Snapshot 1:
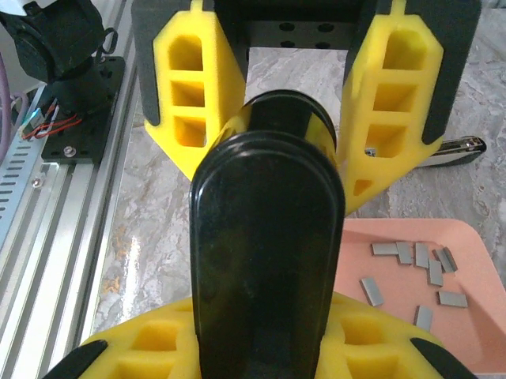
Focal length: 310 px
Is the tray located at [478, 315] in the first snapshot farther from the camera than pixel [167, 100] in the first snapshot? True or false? True
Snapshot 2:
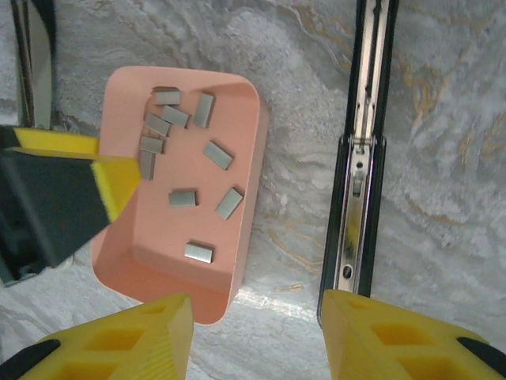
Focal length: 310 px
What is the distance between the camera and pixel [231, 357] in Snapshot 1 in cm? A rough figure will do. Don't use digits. Six centimetres
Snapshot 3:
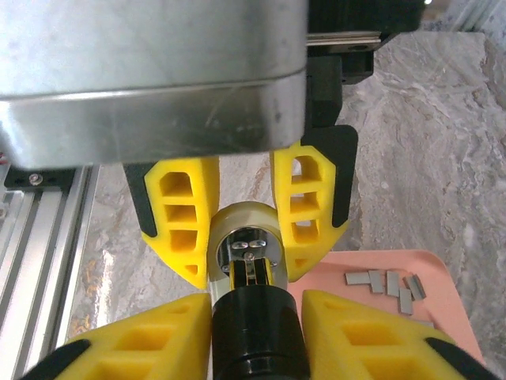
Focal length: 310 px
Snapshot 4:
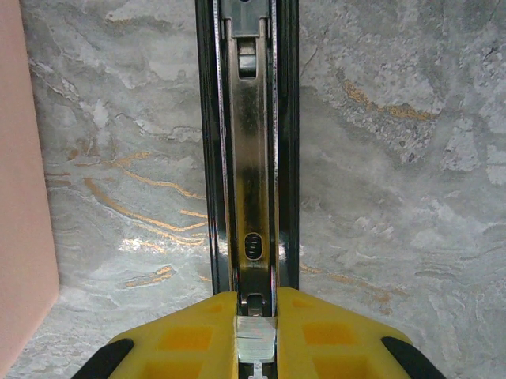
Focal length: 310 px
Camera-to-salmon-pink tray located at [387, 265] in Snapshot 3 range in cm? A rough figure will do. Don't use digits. Thirty-three centimetres
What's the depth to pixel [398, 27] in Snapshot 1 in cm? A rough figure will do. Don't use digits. Eight centimetres
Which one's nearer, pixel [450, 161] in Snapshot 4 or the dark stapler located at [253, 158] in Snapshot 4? The dark stapler located at [253, 158] in Snapshot 4
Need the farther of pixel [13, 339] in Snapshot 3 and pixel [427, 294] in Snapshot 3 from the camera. Pixel [427, 294] in Snapshot 3
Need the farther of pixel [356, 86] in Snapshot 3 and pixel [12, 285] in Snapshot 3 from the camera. Pixel [356, 86] in Snapshot 3
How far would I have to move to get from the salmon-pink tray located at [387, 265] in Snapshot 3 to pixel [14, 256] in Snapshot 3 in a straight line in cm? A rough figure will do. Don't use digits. Forty centimetres
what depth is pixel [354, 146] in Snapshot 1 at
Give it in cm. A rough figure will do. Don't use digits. Nine centimetres
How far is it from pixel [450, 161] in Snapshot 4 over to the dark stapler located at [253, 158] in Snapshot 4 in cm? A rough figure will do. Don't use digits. Eight centimetres
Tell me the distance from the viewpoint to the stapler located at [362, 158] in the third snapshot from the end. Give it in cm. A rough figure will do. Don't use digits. Twenty centimetres
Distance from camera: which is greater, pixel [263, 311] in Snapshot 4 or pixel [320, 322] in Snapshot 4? Pixel [263, 311] in Snapshot 4
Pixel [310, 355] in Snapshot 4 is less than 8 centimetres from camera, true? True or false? True
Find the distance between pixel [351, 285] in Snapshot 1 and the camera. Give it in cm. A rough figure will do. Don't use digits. Thirty centimetres
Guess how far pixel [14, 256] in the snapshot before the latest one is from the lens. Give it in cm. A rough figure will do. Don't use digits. Thirty-two centimetres
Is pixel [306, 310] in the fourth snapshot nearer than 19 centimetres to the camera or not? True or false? True
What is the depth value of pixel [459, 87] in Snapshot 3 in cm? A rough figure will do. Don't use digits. Fifty-three centimetres
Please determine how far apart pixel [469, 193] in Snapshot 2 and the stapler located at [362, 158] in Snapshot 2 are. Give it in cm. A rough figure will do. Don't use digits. Eight centimetres
